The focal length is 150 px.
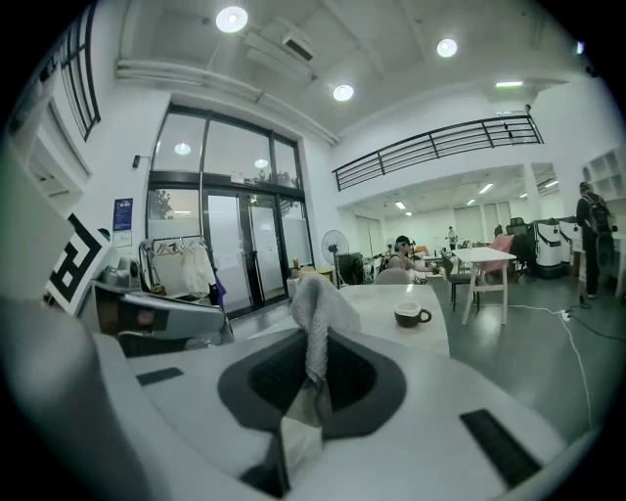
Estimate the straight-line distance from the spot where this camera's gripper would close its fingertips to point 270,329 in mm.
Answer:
593

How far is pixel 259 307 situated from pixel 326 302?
120.68 inches

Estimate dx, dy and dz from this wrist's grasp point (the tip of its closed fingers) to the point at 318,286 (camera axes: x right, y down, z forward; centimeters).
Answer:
(0.9, -2.9, 0.0)

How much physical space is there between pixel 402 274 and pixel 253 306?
2.66 meters

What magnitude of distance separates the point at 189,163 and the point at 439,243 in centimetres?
688.5

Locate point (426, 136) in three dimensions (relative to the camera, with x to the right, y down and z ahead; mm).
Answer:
(2604, -2769, 2434)

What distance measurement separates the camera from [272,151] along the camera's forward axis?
121.36 inches

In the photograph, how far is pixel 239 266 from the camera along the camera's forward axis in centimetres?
256.8

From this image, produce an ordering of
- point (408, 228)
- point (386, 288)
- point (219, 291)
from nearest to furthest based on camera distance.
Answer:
point (386, 288)
point (219, 291)
point (408, 228)

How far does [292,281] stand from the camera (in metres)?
2.75

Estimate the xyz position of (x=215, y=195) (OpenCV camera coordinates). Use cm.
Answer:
(-183.6, -107.6, 229.4)

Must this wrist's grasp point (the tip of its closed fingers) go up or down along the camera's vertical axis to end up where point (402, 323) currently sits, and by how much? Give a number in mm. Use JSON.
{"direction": "down", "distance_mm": 197}

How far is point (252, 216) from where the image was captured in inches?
110.93

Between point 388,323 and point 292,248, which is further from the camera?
point 292,248

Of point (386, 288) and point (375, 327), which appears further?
point (386, 288)

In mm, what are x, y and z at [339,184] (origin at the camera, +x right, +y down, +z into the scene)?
(728, -2142, 4272)

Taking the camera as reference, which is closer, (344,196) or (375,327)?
(375,327)

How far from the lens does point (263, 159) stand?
2.95m

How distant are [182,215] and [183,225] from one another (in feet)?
0.56

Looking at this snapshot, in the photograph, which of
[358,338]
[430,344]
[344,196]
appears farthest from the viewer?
[344,196]

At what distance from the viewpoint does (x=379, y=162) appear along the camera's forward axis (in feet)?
10.93

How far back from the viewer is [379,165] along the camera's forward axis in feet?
11.08

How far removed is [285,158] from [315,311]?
4228 millimetres

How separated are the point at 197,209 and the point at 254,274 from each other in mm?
1596

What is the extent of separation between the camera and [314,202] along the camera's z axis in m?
3.66

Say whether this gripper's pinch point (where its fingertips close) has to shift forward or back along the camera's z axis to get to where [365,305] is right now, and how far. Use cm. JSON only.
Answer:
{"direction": "forward", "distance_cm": 59.3}

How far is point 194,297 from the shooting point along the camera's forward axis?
5.699 feet
